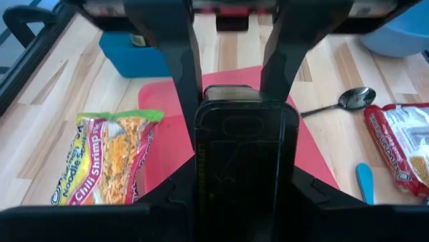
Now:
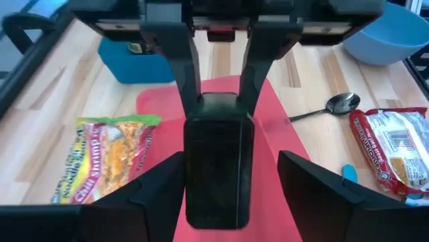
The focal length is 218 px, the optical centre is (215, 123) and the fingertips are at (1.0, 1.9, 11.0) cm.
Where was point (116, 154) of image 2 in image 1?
[117, 151]
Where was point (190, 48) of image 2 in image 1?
[187, 32]
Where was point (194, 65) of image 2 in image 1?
[193, 52]
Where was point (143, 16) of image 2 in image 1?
out of view
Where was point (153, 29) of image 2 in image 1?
[139, 6]
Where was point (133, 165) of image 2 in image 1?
[135, 163]
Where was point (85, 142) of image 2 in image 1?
[85, 138]
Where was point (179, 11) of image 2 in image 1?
out of view
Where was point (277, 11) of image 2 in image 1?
out of view
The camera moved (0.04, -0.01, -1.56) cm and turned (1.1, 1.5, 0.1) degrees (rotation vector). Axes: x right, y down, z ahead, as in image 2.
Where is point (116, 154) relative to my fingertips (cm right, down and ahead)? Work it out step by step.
Same point in image 1: (117, 151)
Lens distortion: small
Without the rotation = (117, 151) rotated by (-1.1, -1.5, -0.1) degrees = (110, 156)
Disparity in x = 110 − 116 = -6 px, too small to triangulate
Estimated depth ≈ 23.9 cm
Right of the camera = (x − centre x) × depth ÷ focal length = (116 − 215) × 23.9 ÷ 218 = -10.9 cm
Down from the camera = (y − centre y) × depth ÷ focal length = (154 − 123) × 23.9 ÷ 218 = 3.4 cm
Offset = (right, down, depth) − fingertips = (-10.9, 3.4, 23.9) − (1.0, 1.9, 11.0) = (-11.9, 1.5, 12.9) cm
Would the fingertips close on that exact spot? no
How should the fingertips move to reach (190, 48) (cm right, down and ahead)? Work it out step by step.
Same point in image 1: (187, 32)
Lens distortion: small
Without the rotation = (187, 32) rotated by (-1.1, -1.5, -0.1) degrees = (181, 37)
Disparity in y = 37 − 48 = -11 px
Pixels from centre = 37 − 123 = -86 px
Depth = (focal length × move down − pixels from centre × move ahead) ÷ disparity = (218 × (-0.01) − (-86) × (-1.56)) ÷ (-11) = (-2.18 − 134.16) ÷ (-11) = -136.34 ÷ (-11) = 12.4 cm
Right of the camera = (x − centre x) × depth ÷ focal length = (190 − 215) × 12.4 ÷ 218 = -1.4 cm
Down from the camera = (y − centre y) × depth ÷ focal length = (48 − 123) × 12.4 ÷ 218 = -4.3 cm
Offset = (right, down, depth) − fingertips = (-1.4, -4.3, 12.4) − (1.0, 1.9, 11.0) = (-2.4, -6.2, 1.4) cm
Would the fingertips close on that exact spot? no
